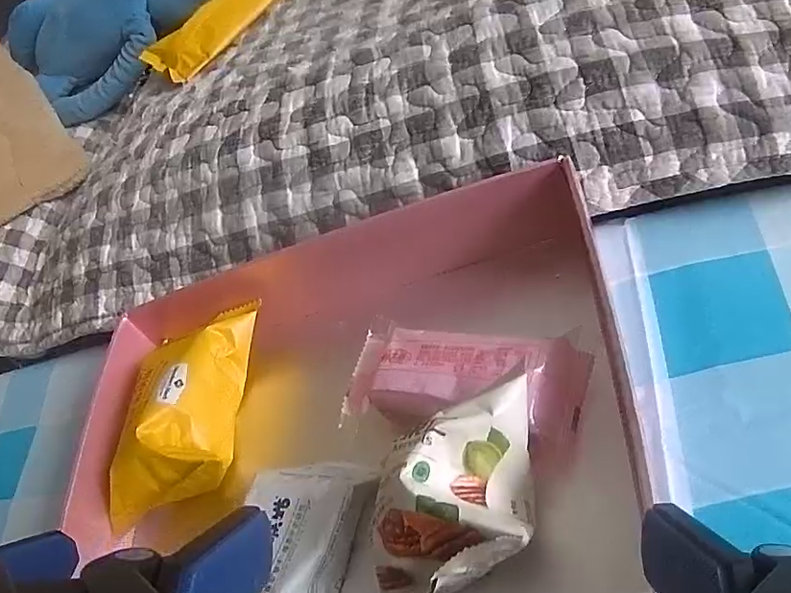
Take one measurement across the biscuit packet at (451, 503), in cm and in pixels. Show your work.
Actual size ≈ 5.3 cm
Endpoints: (373, 507), (533, 500)
Size in pixels = √((533 − 373)² + (507 − 500)²) = 160 px
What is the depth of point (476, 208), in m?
0.321
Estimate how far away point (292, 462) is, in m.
0.313
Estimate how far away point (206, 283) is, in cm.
34.7
